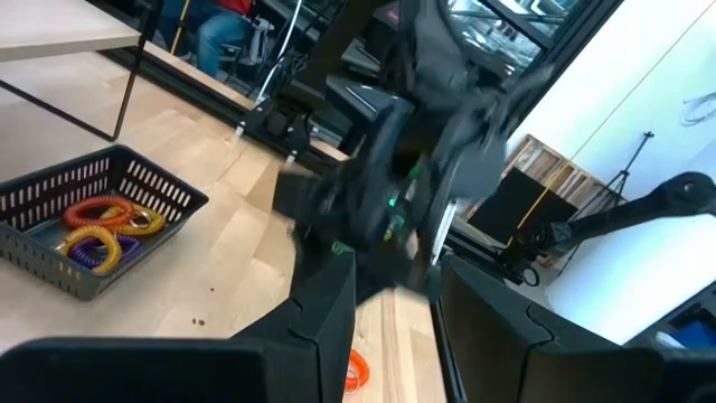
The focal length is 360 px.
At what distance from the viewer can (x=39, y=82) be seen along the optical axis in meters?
0.553

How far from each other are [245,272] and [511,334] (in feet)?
1.482

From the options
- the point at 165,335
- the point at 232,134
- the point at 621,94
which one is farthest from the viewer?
the point at 621,94

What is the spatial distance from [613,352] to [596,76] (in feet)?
10.281

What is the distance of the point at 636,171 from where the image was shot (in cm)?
267.0

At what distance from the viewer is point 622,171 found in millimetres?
2700

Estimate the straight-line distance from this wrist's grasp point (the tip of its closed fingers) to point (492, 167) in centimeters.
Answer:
17.5

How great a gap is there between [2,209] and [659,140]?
11.020ft

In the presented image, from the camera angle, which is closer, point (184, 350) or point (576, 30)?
point (184, 350)

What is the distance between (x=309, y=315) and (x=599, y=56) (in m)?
3.141

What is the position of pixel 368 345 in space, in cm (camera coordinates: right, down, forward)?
(1.0, 18.5, 48.0)

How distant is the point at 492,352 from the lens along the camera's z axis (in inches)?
2.82

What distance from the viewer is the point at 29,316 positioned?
298mm

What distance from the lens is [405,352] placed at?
0.508m

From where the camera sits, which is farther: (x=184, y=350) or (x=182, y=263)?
(x=182, y=263)

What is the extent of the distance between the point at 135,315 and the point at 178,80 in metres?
0.609

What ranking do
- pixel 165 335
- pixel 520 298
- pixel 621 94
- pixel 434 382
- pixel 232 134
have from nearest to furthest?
pixel 520 298
pixel 165 335
pixel 434 382
pixel 232 134
pixel 621 94

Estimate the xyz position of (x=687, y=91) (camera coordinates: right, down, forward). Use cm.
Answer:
(221.9, -77.8, 243.9)

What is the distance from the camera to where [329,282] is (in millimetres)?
83

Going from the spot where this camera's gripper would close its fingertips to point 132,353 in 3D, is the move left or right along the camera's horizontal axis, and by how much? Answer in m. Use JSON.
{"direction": "left", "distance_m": 0.033}

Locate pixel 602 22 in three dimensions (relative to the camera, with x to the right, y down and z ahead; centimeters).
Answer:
(52.2, -39.5, 77.5)

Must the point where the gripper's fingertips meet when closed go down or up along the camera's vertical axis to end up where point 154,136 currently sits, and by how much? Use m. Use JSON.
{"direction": "up", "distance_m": 0.136}

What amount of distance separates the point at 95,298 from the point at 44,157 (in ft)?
0.754

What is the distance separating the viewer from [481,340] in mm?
77

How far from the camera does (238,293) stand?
1.438 ft

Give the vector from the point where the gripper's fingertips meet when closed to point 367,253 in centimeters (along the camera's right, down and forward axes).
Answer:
(-0.6, 1.3, 13.3)

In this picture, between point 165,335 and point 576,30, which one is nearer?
point 165,335
